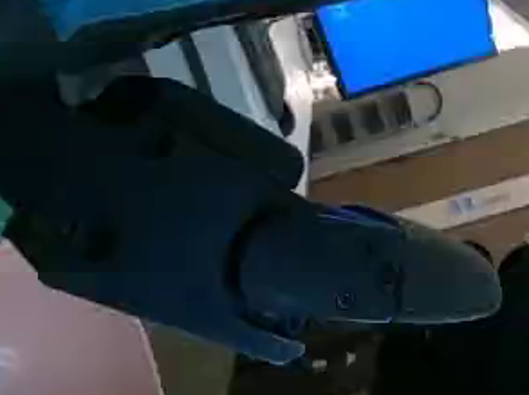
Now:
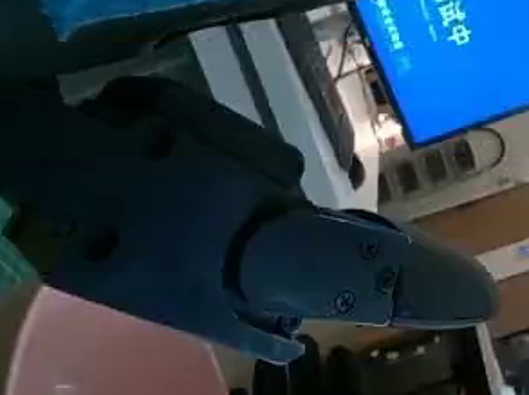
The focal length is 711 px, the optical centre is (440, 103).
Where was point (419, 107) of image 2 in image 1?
[355, 57]
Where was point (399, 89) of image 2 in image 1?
[335, 38]
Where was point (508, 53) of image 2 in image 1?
[447, 6]
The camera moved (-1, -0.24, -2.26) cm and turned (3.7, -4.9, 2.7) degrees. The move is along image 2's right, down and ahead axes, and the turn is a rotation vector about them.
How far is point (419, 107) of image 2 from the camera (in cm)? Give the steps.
Match in image 1: (355, 57)
Lens distortion: small
With the camera's turn undone = (355, 57) rotated by (-3.7, 4.9, -2.7) degrees = (415, 106)
Disparity in x = 415 - 419 = -4 px, too small to triangulate
Depth by eye ≈ 144.9 cm
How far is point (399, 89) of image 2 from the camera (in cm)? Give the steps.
Match in image 1: (335, 38)
Lens distortion: small
With the camera's turn undone = (335, 38) rotated by (-3.7, 4.9, -2.7) degrees = (395, 88)
Disparity in x = 395 - 399 = -4 px, too small to triangulate
Depth by eye ≈ 143.1 cm
